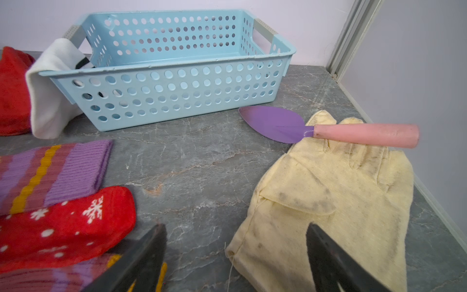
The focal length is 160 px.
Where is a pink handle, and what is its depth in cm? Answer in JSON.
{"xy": [353, 134], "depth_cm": 20.1}
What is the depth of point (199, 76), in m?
0.204
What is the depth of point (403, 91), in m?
0.274
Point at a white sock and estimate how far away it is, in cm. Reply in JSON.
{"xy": [50, 88], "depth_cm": 17.0}
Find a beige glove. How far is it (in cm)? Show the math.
Pixel: (328, 202)
Edges: (247, 212), (408, 222)
Apparent size = √((408 − 247)² + (222 − 212)²) = 161 px
True size ≈ 15.4 cm
Distance = focal length × true size ÷ apparent size = 160 × 15.4 ÷ 161 = 15.3 cm
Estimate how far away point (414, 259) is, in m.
0.146
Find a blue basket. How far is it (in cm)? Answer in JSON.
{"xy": [164, 88], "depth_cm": 20.1}
